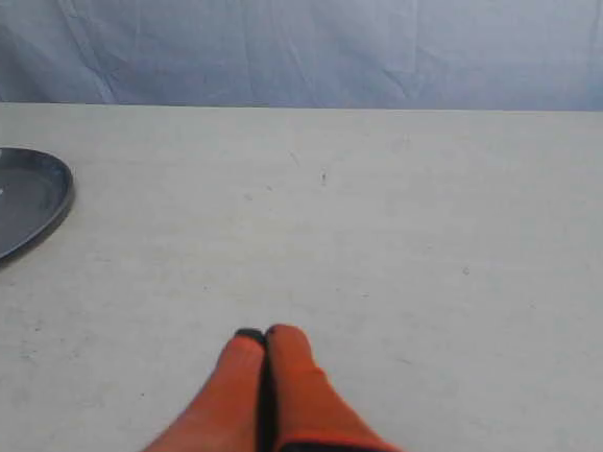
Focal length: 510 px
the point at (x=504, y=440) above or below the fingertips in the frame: below
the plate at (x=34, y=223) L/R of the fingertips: left
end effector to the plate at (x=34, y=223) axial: 14.2 inches
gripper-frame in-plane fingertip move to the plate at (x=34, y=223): left by 8.4 inches / down by 3.7 inches
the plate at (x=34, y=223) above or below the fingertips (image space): above
